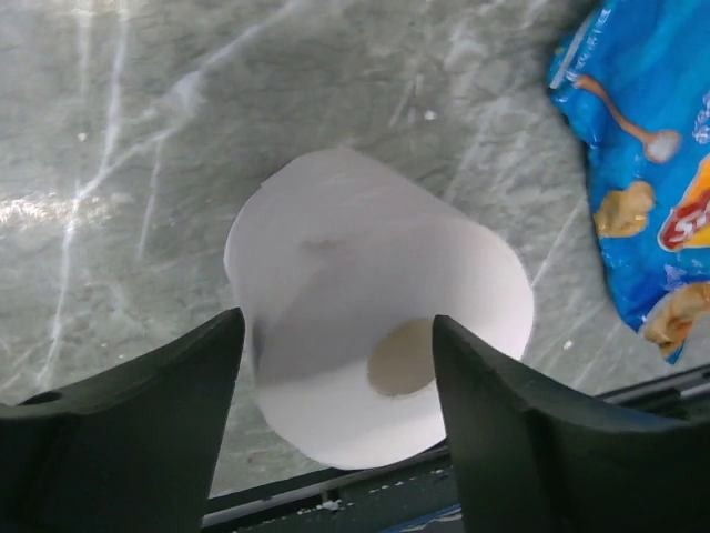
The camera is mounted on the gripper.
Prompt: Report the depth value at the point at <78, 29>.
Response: 16 centimetres

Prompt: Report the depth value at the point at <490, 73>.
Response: 23 centimetres

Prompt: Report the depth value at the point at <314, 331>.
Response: 14 centimetres

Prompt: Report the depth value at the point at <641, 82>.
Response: 22 centimetres

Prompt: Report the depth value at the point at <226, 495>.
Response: 31 centimetres

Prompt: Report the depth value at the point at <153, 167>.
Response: 20 centimetres

